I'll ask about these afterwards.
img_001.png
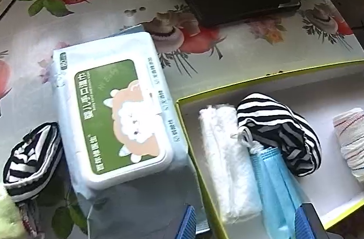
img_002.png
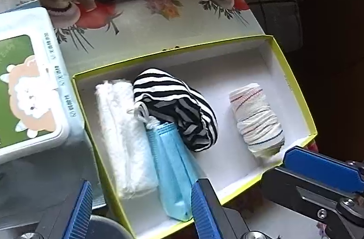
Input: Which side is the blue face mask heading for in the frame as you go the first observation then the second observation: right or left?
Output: Left
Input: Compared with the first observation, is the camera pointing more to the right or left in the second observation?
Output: Right
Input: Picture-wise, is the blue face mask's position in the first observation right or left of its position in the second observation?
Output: Right
